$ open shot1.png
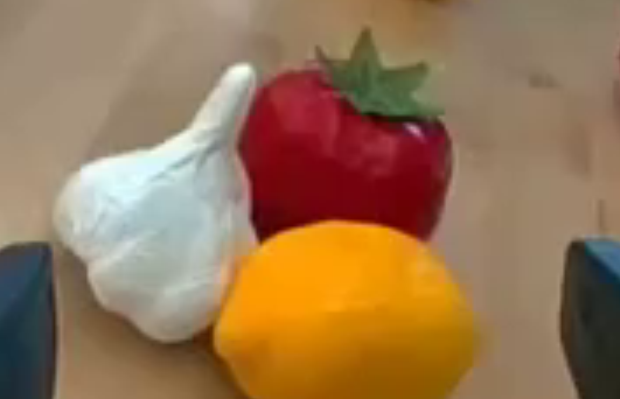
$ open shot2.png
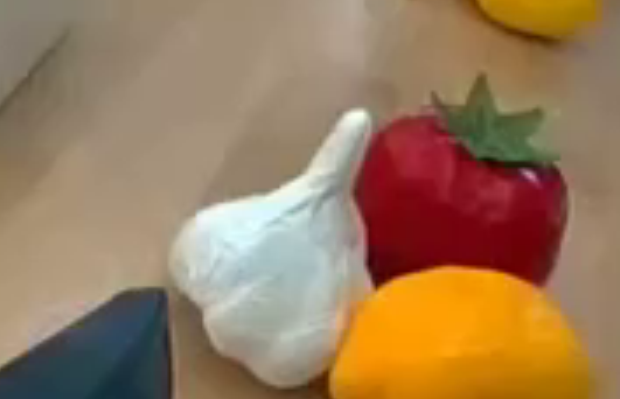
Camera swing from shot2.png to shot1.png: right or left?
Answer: Right.
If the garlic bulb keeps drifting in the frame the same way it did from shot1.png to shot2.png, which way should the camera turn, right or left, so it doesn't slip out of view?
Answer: Right.
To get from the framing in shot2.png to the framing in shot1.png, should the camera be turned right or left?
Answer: Right.
